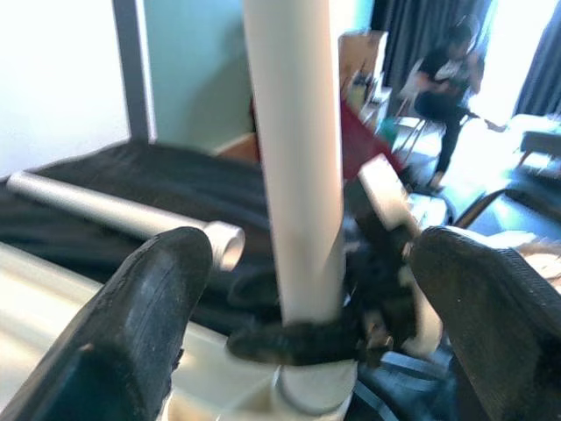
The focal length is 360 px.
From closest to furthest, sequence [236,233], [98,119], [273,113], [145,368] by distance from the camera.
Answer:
[145,368] < [273,113] < [236,233] < [98,119]

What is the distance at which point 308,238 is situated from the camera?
0.540 feet

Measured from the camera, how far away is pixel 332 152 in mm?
150

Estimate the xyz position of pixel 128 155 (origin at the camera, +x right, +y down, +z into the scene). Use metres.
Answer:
(-0.375, -0.136, 0.848)

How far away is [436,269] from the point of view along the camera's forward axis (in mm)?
88

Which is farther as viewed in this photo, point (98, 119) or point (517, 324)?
point (98, 119)

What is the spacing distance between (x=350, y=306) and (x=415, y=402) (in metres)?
0.154

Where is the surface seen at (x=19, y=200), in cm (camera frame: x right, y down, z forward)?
(-45.5, -2.1, 60.5)

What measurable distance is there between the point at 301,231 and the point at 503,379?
104mm

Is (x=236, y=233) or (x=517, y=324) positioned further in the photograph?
(x=236, y=233)

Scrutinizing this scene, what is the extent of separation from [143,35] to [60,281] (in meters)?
0.671

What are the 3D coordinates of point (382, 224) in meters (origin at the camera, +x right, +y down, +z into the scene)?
(0.051, 0.007, 0.184)

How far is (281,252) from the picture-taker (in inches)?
6.80

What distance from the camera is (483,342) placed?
0.240 feet

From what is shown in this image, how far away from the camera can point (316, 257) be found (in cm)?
16.8

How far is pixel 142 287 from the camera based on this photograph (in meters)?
0.067

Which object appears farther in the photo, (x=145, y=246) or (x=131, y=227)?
(x=131, y=227)

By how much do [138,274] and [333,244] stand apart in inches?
4.44

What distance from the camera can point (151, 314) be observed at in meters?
0.066

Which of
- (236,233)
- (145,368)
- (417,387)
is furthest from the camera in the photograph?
(236,233)

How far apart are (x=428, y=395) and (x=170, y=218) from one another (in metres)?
0.372

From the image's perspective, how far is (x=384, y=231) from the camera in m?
0.185
